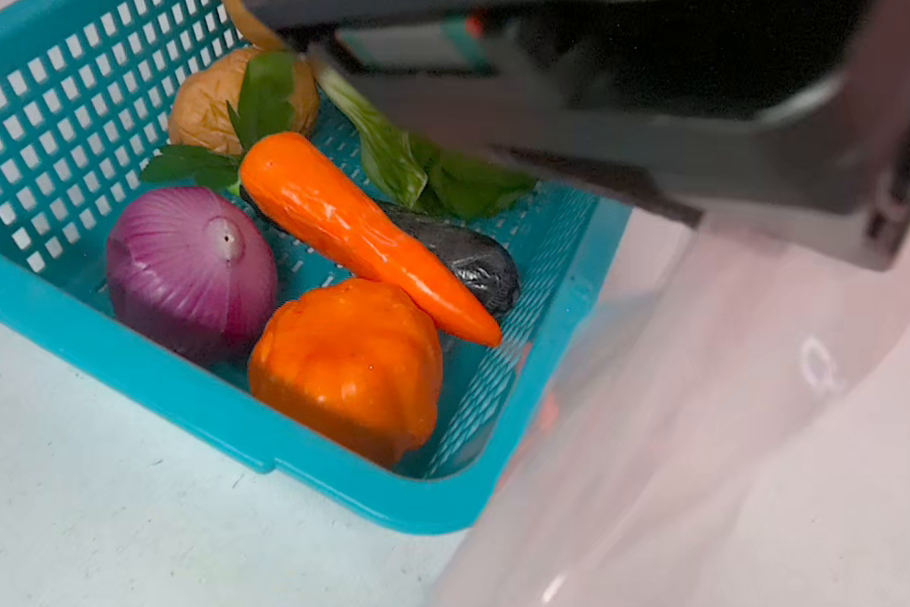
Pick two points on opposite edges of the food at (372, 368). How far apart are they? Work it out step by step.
Actual size ≈ 7.2 cm
Opposite edges: (273, 316), (437, 402)
Size in the image = √((437 - 273)² + (402 - 316)²) = 185 px
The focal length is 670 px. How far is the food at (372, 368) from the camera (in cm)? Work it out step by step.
Depth = focal length × actual size / size in the image = 670 × 7.2 / 185 = 26.1 cm
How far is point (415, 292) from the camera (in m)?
0.291
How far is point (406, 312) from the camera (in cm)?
26.3
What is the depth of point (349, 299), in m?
0.271
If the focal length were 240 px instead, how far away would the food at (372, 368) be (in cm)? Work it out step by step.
Depth = focal length × actual size / size in the image = 240 × 7.2 / 185 = 9.3 cm
